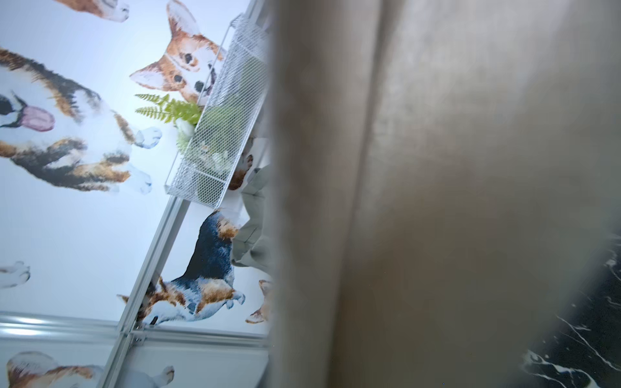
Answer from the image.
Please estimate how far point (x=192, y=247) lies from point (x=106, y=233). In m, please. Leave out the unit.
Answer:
0.186
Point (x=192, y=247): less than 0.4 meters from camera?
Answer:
No.
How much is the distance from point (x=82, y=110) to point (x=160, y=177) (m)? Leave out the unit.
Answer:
0.190
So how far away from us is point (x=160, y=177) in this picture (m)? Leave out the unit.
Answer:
0.538
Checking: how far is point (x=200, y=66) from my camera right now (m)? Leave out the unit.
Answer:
0.540
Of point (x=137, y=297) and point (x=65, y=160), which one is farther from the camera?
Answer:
point (x=137, y=297)
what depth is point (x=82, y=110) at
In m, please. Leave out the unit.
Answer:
0.458
